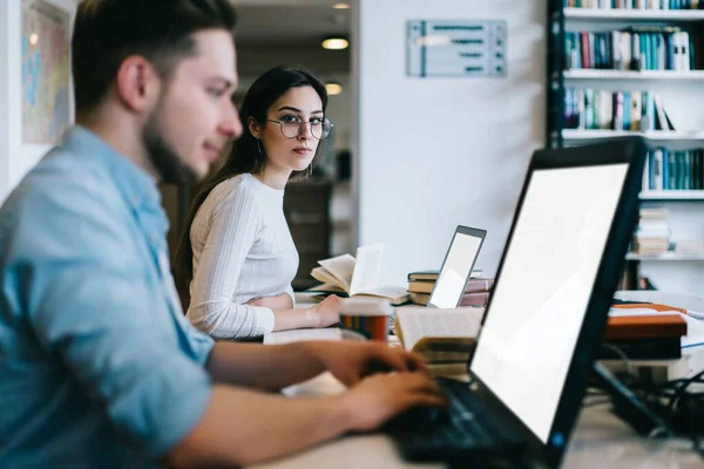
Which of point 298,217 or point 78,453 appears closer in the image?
point 78,453

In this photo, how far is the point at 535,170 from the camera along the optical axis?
44.6 inches

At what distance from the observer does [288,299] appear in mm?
2156

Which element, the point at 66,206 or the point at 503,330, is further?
the point at 503,330

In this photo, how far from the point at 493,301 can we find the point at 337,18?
6.56m

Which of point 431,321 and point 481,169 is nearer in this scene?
point 431,321

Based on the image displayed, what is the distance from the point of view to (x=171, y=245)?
28.9 feet

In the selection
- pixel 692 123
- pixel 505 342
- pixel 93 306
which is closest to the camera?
pixel 93 306

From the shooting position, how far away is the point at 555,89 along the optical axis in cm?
466

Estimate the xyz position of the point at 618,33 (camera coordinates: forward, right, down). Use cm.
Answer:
(462, 161, -121)

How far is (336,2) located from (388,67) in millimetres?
1289

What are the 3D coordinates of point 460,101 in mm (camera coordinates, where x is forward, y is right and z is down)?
(4793, 678, -832)

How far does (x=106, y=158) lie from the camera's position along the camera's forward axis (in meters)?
0.95

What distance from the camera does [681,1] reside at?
467 cm

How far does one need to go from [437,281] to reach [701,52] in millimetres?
3398

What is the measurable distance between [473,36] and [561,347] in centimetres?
420

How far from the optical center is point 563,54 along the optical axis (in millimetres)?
4473

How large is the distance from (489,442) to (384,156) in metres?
3.97

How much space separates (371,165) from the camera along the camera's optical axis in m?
4.80

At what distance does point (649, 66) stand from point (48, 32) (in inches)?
146

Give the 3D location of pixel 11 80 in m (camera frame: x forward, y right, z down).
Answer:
(4.14, -1.84, -0.83)

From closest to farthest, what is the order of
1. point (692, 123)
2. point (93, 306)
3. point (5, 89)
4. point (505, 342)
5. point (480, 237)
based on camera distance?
point (93, 306) → point (505, 342) → point (480, 237) → point (5, 89) → point (692, 123)

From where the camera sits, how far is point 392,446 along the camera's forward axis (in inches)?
36.4
